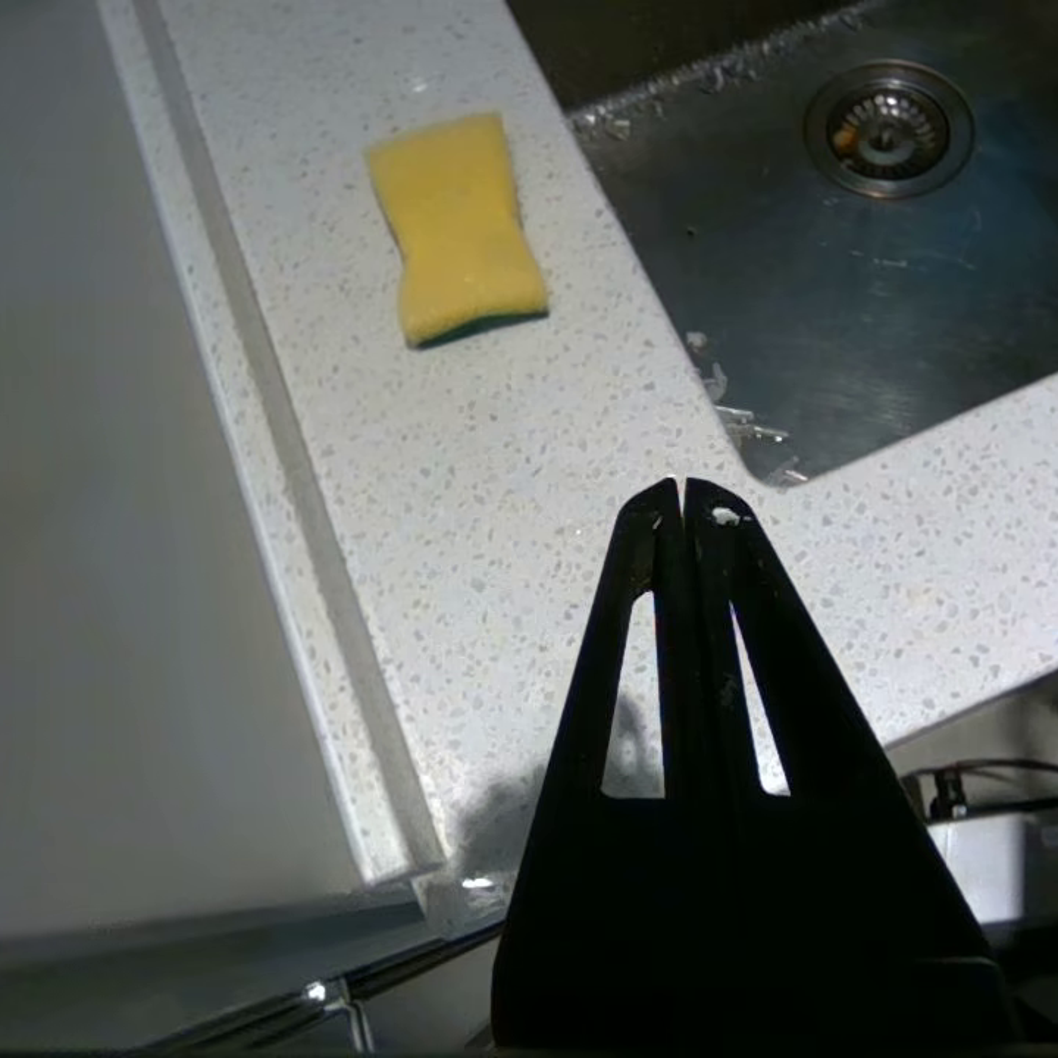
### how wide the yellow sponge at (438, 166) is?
Somewhere near 2 in.

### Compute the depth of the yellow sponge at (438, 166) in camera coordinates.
I'd estimate 16 in.

